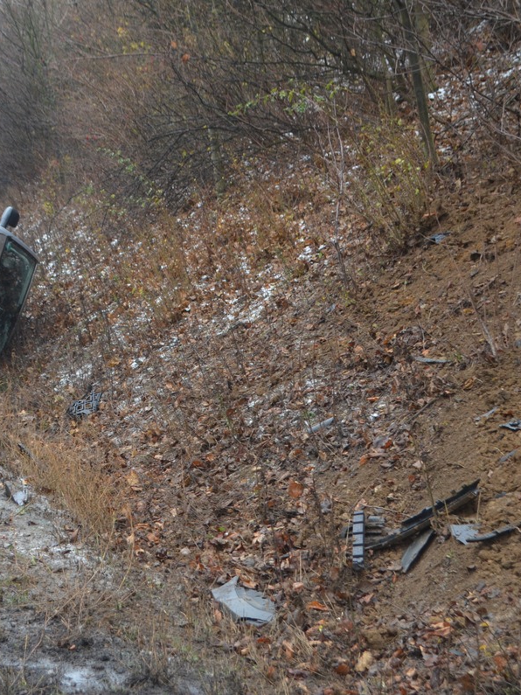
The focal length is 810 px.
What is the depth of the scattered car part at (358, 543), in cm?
507.0
